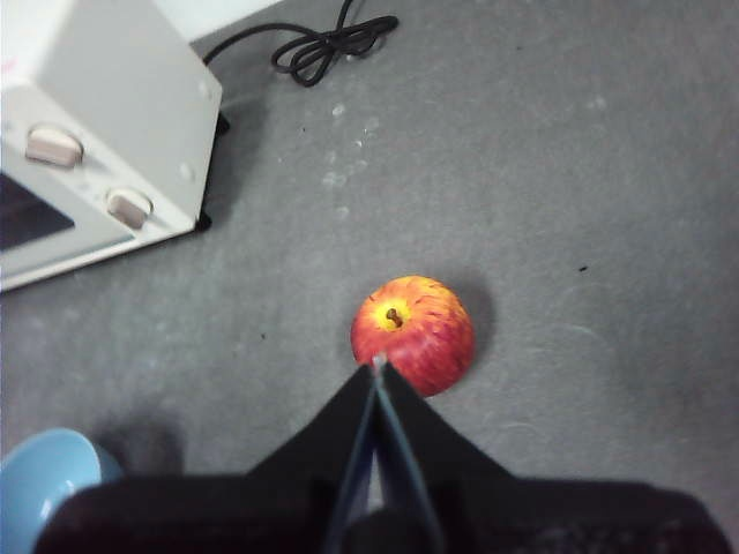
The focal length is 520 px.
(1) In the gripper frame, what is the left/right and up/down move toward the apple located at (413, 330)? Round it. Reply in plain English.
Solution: The alignment correction needed for the apple located at (413, 330) in the gripper frame is 0.02 m right and 0.07 m down.
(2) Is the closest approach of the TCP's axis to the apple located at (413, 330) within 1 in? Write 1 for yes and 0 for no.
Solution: 0
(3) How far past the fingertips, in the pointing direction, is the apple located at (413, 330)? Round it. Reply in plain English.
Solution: The forward distance from the fingertips along the gripper's axis to the apple located at (413, 330) is 0.15 m.
